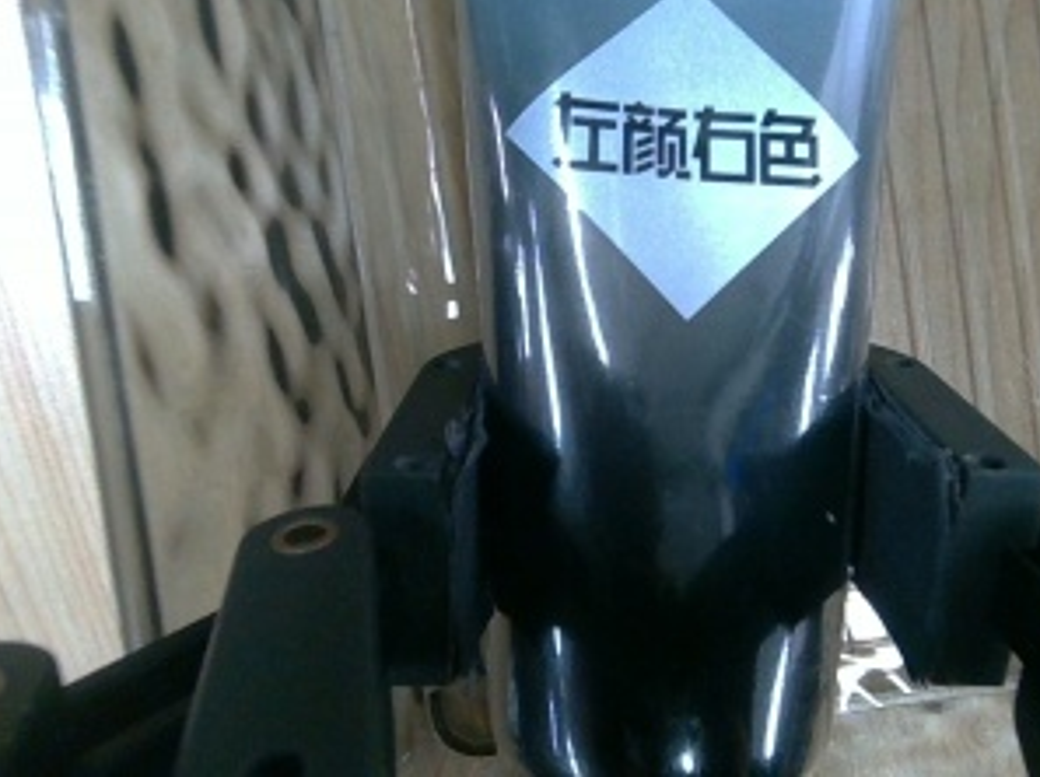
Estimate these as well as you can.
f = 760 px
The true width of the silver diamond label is 24 mm.
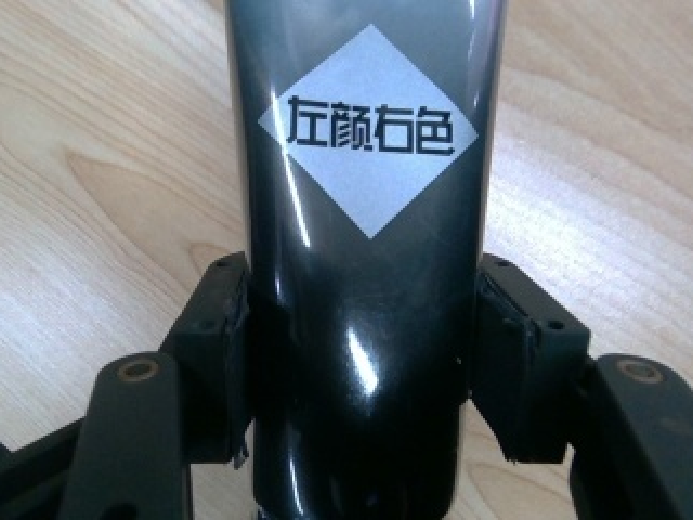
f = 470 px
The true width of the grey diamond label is 25 mm.
